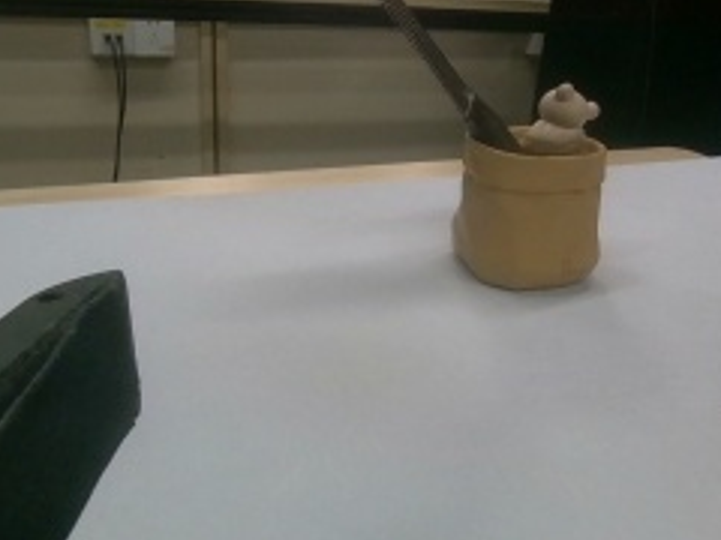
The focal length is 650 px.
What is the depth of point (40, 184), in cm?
143.8
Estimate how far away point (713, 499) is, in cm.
23.1
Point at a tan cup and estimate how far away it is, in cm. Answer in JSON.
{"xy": [527, 220], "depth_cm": 34.6}
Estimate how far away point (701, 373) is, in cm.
30.4
